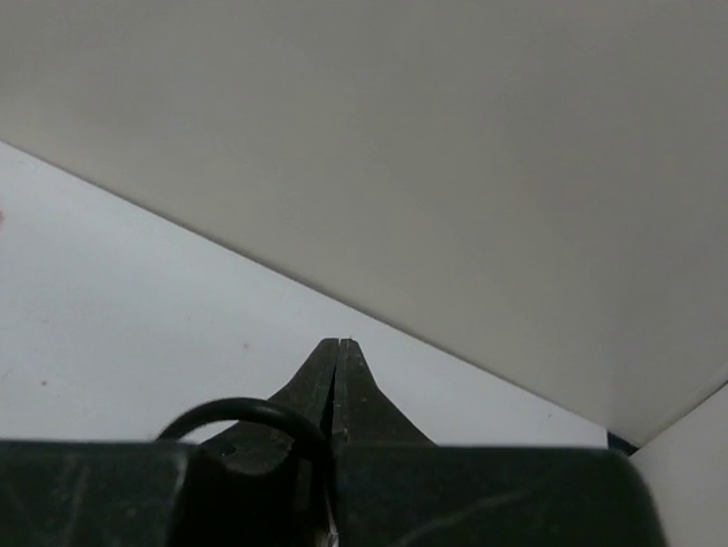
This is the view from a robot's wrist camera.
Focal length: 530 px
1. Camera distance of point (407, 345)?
Point (407, 345) sits about 77.3 centimetres away.
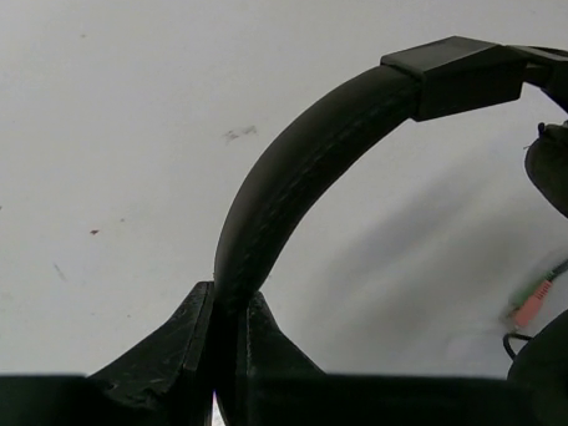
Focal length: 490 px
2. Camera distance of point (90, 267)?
Point (90, 267) sits about 35.9 centimetres away.
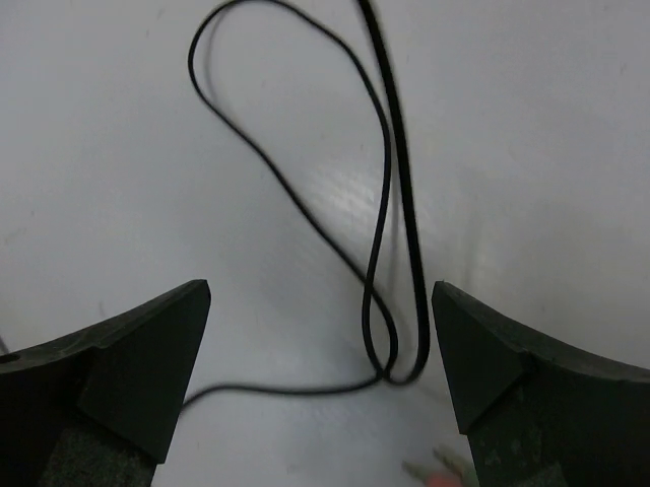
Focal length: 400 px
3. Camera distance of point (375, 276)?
Point (375, 276) sits about 18.9 centimetres away.
